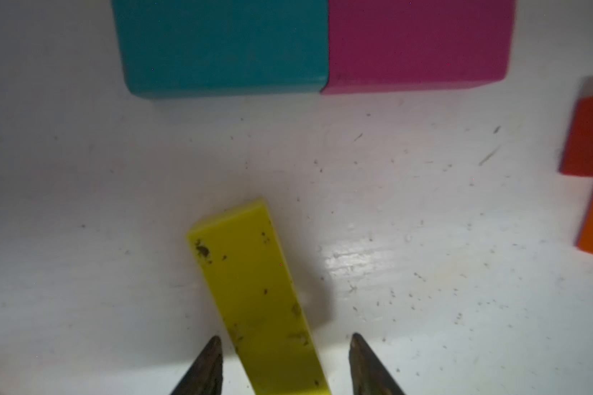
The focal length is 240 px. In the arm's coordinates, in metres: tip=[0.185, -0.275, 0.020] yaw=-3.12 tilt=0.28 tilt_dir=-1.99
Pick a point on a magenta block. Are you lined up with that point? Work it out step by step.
Magenta block: pixel (403, 42)
Spot straight below the gripper: (283, 345)
Error right in the picture ≈ 0.036 m
Error up in the picture ≈ 0.099 m
Picture right, in the arm's axes = (cos(yaw), sin(yaw)) = (cos(-3.12), sin(-3.12)) = (-1.000, -0.022)
Picture up, in the arm's axes = (-sin(yaw), cos(yaw)) = (0.022, -1.000)
Move = error right · picture right + error up · picture up = 0.036 · (-1.000, -0.022) + 0.099 · (0.022, -1.000) = (-0.034, -0.100) m
New position = tip + move = (0.185, -0.275) + (-0.034, -0.100) = (0.151, -0.375) m
Distance to move = √((-0.034)² + (-0.100)²) = 0.106 m
Lined up (within 0.02 m)? 0.106 ≥ 0.02, so no
